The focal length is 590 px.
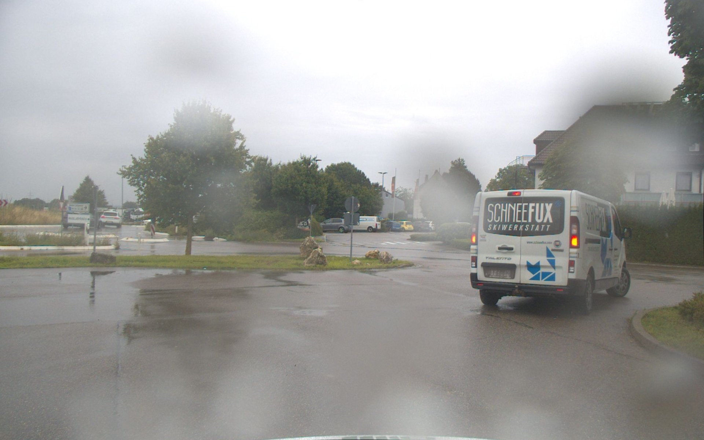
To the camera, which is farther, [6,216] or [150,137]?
[6,216]

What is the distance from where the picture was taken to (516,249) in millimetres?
9576

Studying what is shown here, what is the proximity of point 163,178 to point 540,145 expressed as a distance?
144 feet

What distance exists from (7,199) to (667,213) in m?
51.7

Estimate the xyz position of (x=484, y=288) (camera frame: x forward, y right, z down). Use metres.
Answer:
(9.82, 2.11, 1.14)

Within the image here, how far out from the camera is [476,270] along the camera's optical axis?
9.93 m

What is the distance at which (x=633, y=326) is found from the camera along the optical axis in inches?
344

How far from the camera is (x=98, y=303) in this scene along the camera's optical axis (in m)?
9.81

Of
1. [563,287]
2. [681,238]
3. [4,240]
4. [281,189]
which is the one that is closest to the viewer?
[563,287]

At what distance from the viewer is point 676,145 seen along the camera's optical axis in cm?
935

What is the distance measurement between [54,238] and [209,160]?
53.2 feet

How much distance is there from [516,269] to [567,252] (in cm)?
83

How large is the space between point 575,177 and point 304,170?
20835 millimetres

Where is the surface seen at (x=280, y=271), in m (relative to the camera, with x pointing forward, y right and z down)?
(17.49, -2.27, 1.55)

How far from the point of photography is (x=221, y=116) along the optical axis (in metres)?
22.3

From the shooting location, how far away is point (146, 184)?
21.6m

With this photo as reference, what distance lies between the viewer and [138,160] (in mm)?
20957

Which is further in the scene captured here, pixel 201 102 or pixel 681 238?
pixel 681 238

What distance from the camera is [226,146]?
67.9 feet

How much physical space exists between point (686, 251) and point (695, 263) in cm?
70

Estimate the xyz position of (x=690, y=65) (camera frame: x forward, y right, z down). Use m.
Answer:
(9.35, 5.26, -2.28)

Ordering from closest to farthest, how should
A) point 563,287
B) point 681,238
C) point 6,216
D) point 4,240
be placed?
point 563,287 < point 681,238 < point 4,240 < point 6,216

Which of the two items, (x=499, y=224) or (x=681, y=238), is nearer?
(x=499, y=224)
